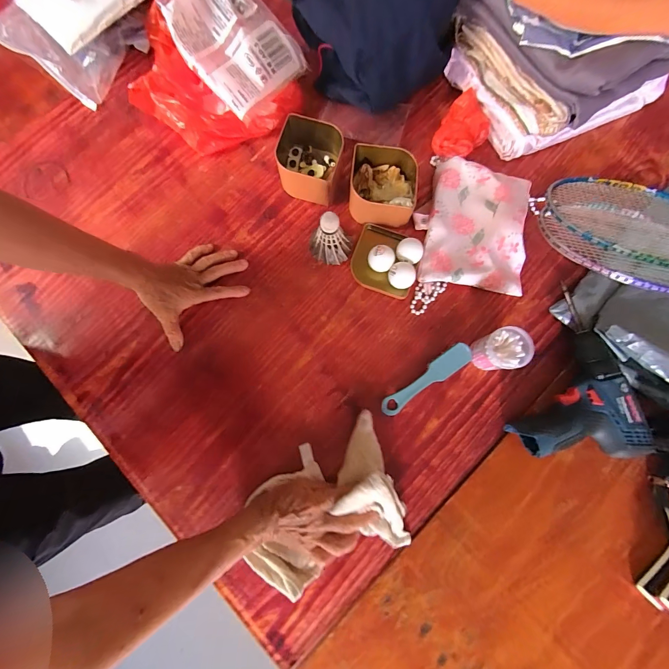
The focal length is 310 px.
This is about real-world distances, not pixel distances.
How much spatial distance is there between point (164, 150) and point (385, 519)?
676mm

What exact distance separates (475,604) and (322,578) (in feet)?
0.650

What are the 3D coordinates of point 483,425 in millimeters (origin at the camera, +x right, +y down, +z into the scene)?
(214, 131, 452)

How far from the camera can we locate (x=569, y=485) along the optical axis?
1.410 feet

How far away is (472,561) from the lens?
0.412 metres

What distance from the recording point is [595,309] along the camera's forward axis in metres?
0.456

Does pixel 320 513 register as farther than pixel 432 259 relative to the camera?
No

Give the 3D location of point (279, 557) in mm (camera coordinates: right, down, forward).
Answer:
(-71, 289, 407)

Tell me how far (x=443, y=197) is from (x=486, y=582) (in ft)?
1.772

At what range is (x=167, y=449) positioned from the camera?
1.486 ft

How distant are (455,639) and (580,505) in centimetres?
23.8

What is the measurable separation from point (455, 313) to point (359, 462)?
261mm

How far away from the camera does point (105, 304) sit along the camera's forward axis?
0.491 meters

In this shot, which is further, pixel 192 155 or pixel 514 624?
pixel 192 155

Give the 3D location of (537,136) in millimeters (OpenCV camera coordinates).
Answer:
(312, -303, 481)

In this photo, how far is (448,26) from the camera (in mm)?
463

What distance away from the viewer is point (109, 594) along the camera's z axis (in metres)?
0.272

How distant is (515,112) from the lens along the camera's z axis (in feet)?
1.571

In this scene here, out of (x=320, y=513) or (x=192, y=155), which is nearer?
(x=320, y=513)

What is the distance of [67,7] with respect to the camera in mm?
531

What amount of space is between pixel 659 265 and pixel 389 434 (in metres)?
0.419
